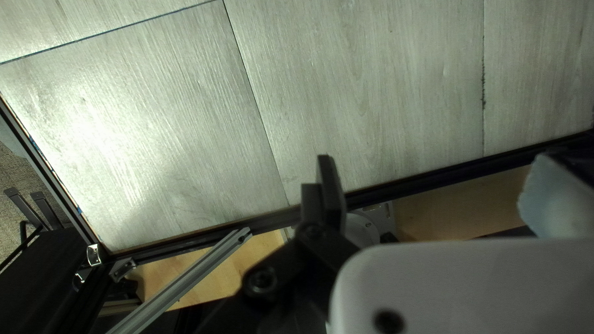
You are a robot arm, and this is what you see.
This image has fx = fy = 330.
**Question:** Guess how far point 333,43 is from the lens.
**Answer:** About 41.8 cm.

**Question:** Which is closer to where the photo was taken from, point 254,44 or point 537,162?
**Answer:** Point 537,162.

**Question:** How far is point 237,269 from me, looking through this camera?
**Answer:** Roughly 58.3 cm from the viewpoint.

**Question:** From the camera, how far is point 247,171?
**Answer:** I'd say 49.2 cm.

